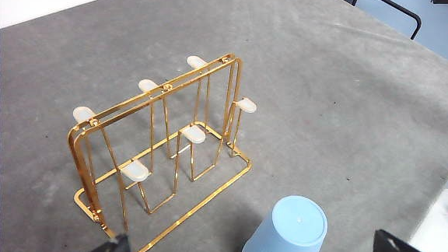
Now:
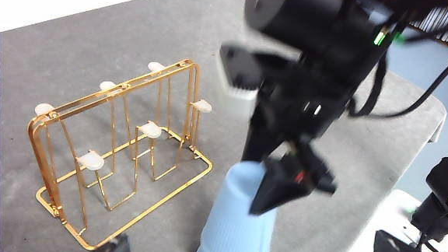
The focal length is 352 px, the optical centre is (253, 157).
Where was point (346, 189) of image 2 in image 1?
[394, 189]
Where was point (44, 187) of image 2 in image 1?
[82, 189]
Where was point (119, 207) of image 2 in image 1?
[159, 210]
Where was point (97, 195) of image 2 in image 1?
[136, 197]
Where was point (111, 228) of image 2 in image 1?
[152, 233]
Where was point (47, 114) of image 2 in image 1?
[88, 122]
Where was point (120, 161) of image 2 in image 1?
[158, 160]
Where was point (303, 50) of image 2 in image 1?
moved
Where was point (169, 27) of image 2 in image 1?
[200, 10]
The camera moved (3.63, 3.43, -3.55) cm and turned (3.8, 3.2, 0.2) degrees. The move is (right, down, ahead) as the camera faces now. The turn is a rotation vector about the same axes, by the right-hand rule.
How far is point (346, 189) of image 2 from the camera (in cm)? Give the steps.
Match in image 1: (394, 189)
Lens distortion: small
Without the rotation = (394, 189) rotated by (-3.8, -3.2, -0.2) degrees = (373, 211)
Parallax in x = 373 - 346 = 27 px
Pixels from centre = 373 - 253 = 120 px
Depth = (focal length × move right - pixels from centre × move ahead) / parallax = (352 × 3.63 - 120 × (-3.55)) / 27 = (1277.76 - (-426)) / 27 = 1703.76 / 27 = 63.1 cm
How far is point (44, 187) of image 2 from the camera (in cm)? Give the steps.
Match in image 1: (82, 189)
Lens distortion: small
Without the rotation = (82, 189) rotated by (-3.8, -3.2, -0.2) degrees = (56, 215)
Parallax in y = 215 - 187 = 28 px
Pixels from centre = 215 - 157 = 58 px
Depth = (focal length × move down - pixels from centre × move ahead) / parallax = (352 × 3.43 - 58 × (-3.55)) / 28 = (1207.36 - (-205.9)) / 28 = 1413.26 / 28 = 50.5 cm
